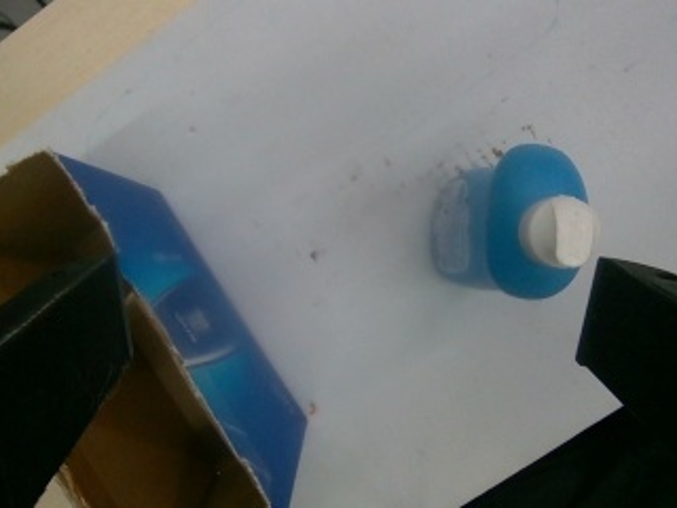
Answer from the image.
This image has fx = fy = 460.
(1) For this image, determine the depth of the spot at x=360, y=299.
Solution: approx. 15.9 inches
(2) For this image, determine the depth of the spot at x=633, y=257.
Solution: approx. 16.0 inches
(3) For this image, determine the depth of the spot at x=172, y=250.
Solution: approx. 13.3 inches
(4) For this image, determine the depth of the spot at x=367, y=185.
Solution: approx. 15.8 inches
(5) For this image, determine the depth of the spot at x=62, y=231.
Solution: approx. 13.5 inches
